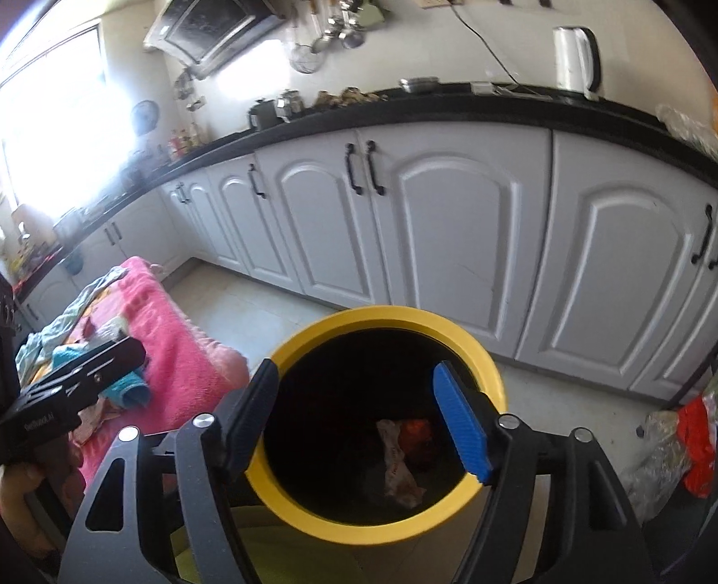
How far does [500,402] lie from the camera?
0.213 metres

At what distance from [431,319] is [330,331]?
12.6 cm

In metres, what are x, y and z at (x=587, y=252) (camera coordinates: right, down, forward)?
(0.435, -0.077, 0.393)

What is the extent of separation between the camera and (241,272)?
1.350 meters

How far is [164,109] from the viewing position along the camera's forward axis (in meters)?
1.531

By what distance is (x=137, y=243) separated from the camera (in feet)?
4.478

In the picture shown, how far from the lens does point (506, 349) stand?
674 mm

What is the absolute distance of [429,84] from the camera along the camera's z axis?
0.697 metres

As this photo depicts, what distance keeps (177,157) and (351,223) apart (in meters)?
1.770

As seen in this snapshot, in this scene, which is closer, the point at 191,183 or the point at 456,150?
the point at 456,150

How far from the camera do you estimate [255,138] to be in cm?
68.1

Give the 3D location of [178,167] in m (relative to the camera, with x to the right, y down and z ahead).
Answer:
(-0.875, -0.610, 1.050)

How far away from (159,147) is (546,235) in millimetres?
2550

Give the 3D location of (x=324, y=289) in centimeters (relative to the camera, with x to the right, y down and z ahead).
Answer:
(-12.3, -1.1, 99.9)

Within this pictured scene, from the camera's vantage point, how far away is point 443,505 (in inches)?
6.29

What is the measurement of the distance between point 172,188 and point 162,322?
138.0 centimetres

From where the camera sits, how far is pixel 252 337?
1130 millimetres

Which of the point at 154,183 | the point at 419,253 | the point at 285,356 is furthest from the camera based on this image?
the point at 154,183

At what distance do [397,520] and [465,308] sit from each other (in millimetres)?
585

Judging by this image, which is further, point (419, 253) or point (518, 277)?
point (419, 253)

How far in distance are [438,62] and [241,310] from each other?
1.377 meters

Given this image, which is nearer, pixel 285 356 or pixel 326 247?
pixel 285 356

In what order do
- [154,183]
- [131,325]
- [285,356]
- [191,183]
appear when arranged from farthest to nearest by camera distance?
[154,183]
[191,183]
[131,325]
[285,356]
